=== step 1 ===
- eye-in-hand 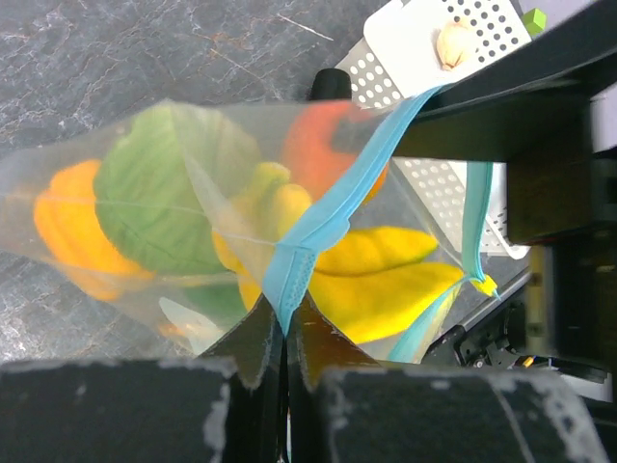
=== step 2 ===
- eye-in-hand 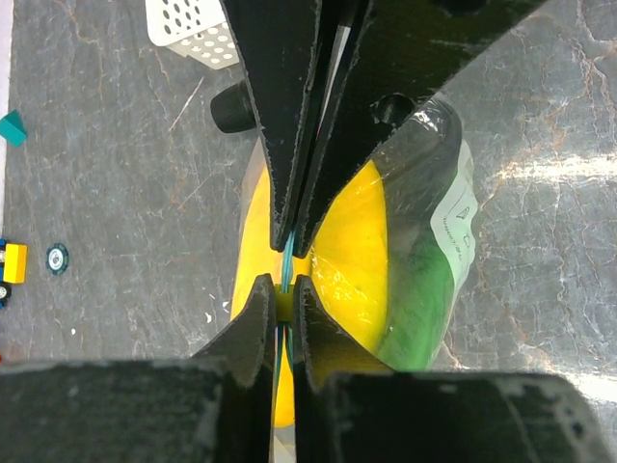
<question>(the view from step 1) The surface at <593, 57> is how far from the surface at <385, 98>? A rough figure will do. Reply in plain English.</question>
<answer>The vector from the surface at <385, 98> to the surface at <593, 57> has a length of 33 centimetres.</answer>
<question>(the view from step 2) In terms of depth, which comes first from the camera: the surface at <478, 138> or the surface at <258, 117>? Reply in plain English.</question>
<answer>Looking at the surface at <478, 138> and the surface at <258, 117>, what sits nearer the lens is the surface at <258, 117>.</answer>
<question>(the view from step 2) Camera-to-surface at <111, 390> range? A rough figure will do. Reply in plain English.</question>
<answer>The photo places the surface at <111, 390> at a depth of 3 centimetres.</answer>
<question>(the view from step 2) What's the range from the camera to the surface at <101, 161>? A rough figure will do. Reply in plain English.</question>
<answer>The distance from the camera to the surface at <101, 161> is 49 centimetres.</answer>
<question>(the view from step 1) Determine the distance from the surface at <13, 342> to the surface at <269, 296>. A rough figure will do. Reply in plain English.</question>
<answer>The distance of the surface at <13, 342> from the surface at <269, 296> is about 30 centimetres.</answer>
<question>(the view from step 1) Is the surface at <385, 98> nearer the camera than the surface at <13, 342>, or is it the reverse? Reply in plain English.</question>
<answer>Measured from the camera, the closer of the surface at <385, 98> and the surface at <13, 342> is the surface at <13, 342>.</answer>
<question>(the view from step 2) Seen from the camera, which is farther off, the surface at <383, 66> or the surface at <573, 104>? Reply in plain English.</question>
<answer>Checking the surface at <383, 66> against the surface at <573, 104>, the farther from the camera turns out to be the surface at <573, 104>.</answer>
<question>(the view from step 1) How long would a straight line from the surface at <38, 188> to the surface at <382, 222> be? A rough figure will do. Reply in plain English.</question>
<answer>The vector from the surface at <38, 188> to the surface at <382, 222> has a length of 34 centimetres.</answer>
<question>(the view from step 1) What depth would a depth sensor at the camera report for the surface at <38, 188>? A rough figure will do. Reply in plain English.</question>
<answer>The surface at <38, 188> sits 32 centimetres from the camera.</answer>
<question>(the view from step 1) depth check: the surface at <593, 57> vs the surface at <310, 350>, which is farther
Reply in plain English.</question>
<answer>Seen from the camera, of the surface at <593, 57> and the surface at <310, 350> the further one is the surface at <593, 57>.</answer>
